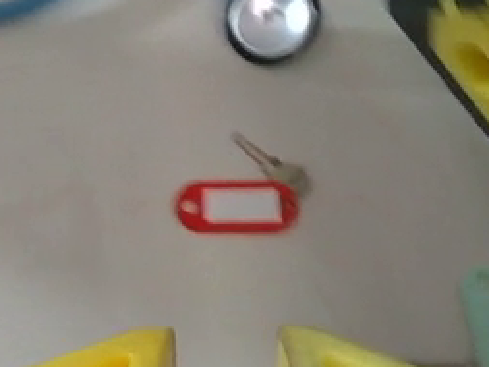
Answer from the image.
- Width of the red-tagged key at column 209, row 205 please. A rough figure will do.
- Somewhere near 0.02 m.
